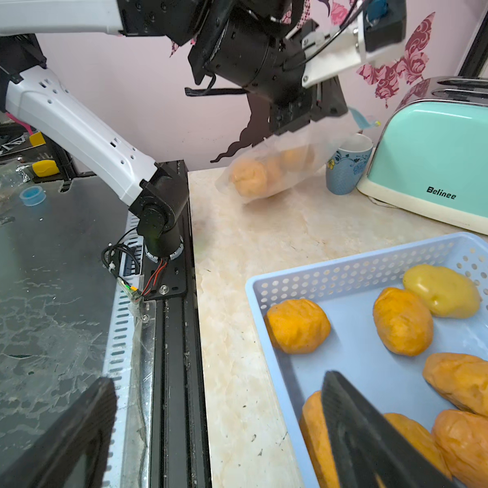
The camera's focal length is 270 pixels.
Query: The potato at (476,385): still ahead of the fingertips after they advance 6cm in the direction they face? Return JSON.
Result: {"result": true}
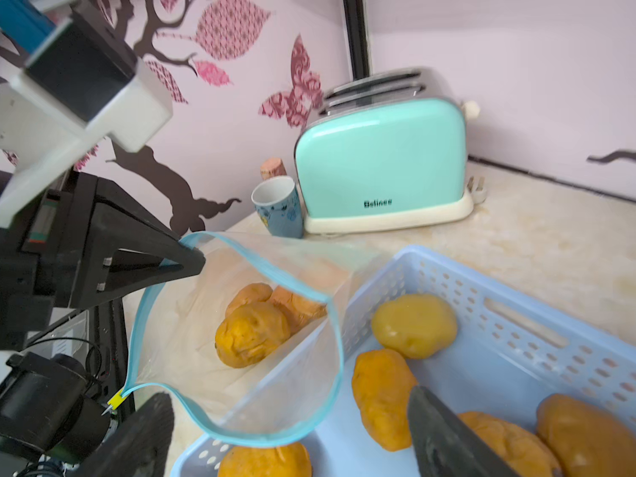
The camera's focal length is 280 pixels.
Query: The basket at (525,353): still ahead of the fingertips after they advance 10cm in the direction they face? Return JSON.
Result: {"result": true}
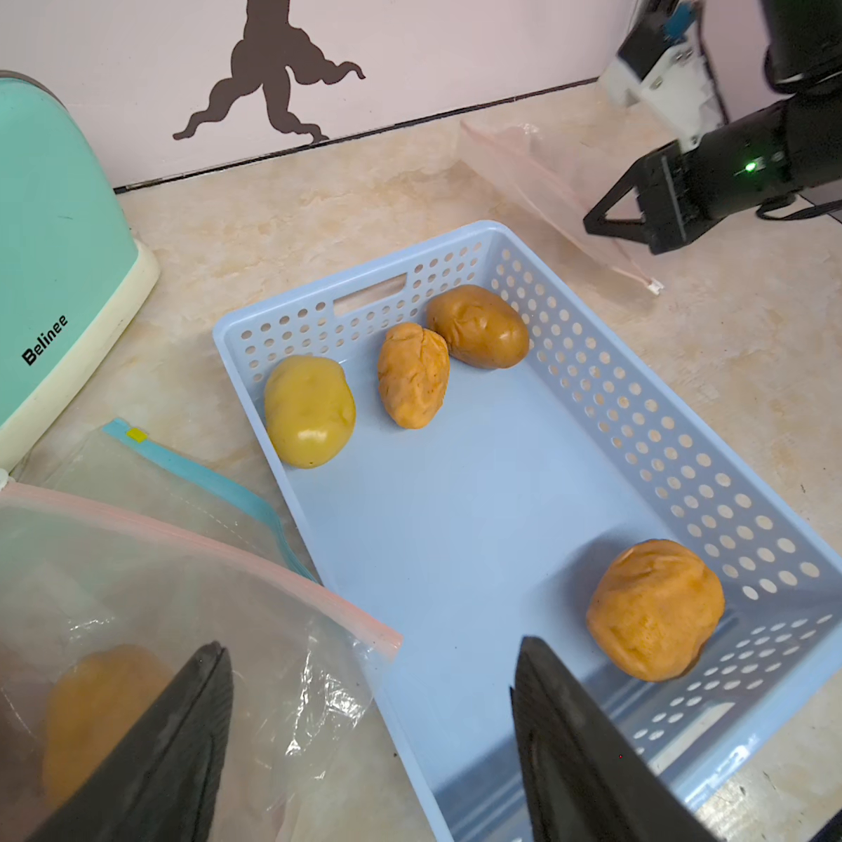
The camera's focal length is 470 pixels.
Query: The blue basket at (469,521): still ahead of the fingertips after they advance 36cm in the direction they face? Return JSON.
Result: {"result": false}
